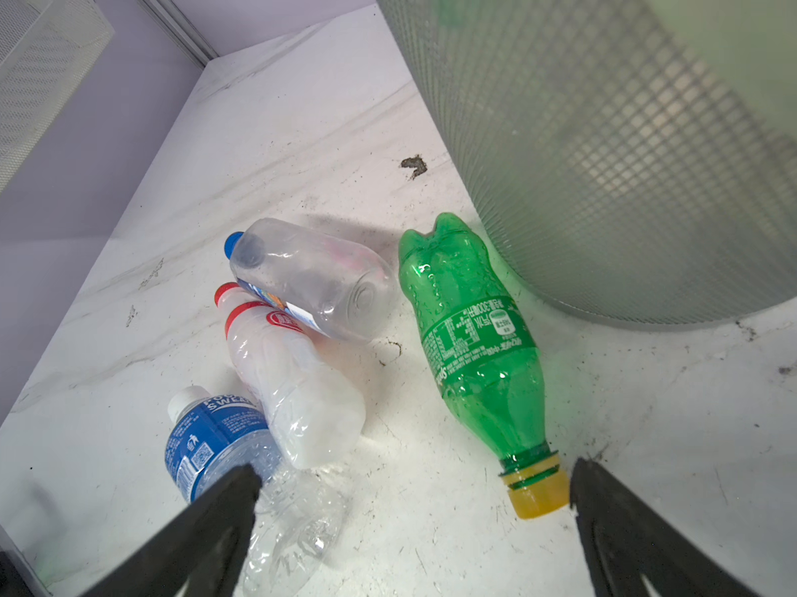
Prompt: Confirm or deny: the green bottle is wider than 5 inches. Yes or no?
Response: no

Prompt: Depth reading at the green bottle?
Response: 6.7 inches

